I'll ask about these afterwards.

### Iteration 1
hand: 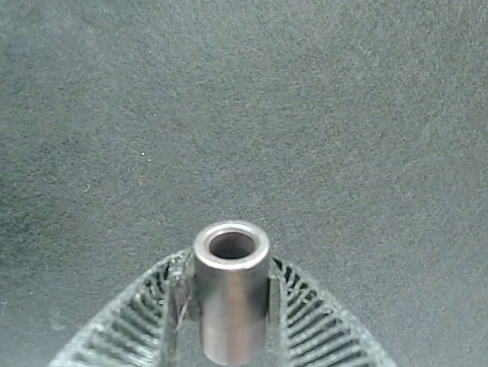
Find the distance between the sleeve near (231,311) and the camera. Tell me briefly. Estimated at 0.118 meters.
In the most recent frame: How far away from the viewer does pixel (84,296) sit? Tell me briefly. About 0.205 meters from the camera.
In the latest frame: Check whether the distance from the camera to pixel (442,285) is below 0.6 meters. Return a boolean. true

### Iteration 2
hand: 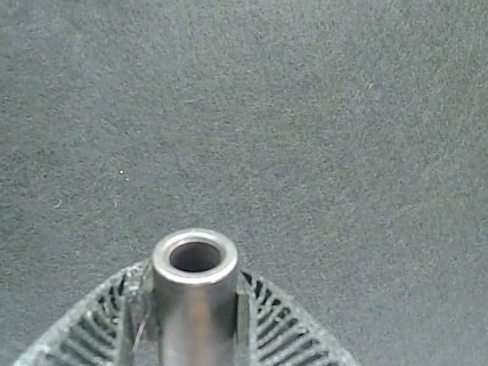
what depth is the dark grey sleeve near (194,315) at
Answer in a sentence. That's 0.115 meters.
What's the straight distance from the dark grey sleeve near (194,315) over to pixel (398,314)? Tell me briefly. Estimated: 0.185 meters.
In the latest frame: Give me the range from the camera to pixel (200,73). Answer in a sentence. The depth is 0.257 meters.
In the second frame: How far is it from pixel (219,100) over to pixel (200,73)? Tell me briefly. Approximately 0.016 meters.
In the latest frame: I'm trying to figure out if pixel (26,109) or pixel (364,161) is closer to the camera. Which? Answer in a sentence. The nearer one is pixel (26,109).
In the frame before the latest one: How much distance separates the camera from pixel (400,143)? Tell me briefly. Estimated at 0.272 meters.
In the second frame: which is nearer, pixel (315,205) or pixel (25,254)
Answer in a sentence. Pixel (25,254) is closer to the camera.
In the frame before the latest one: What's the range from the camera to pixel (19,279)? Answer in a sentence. It's about 0.199 meters away.
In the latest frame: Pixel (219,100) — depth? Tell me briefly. Close to 0.258 meters.
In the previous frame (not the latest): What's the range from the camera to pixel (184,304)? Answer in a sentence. I'd say 0.118 meters.
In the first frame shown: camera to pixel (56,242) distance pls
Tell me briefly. 0.206 meters or so.
